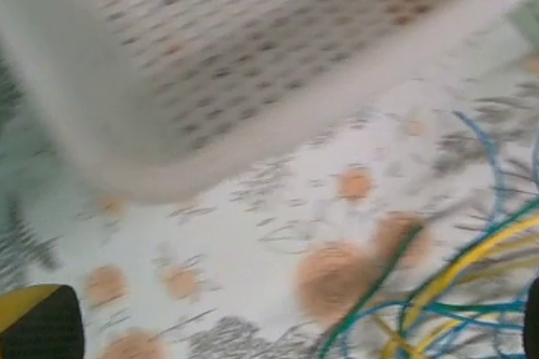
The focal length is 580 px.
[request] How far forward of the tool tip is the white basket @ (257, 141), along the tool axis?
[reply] 0.112 m
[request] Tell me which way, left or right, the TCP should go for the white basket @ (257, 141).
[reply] Left
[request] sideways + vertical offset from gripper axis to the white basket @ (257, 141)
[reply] 0.015 m to the left / 0.034 m down
